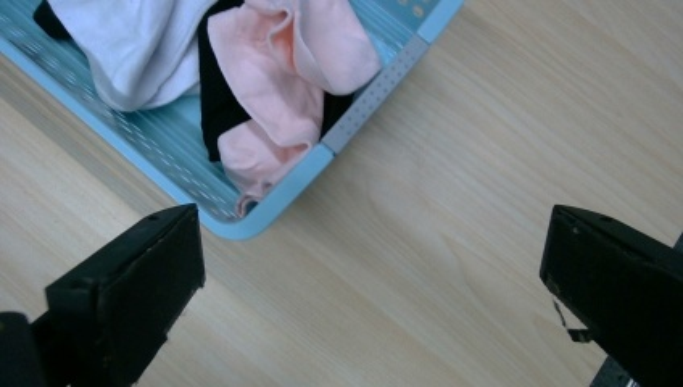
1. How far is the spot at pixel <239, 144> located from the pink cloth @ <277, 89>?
4.5 cm.
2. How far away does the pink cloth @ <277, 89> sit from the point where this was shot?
23.3 cm.
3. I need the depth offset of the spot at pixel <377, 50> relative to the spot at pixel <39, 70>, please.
10.0 cm.
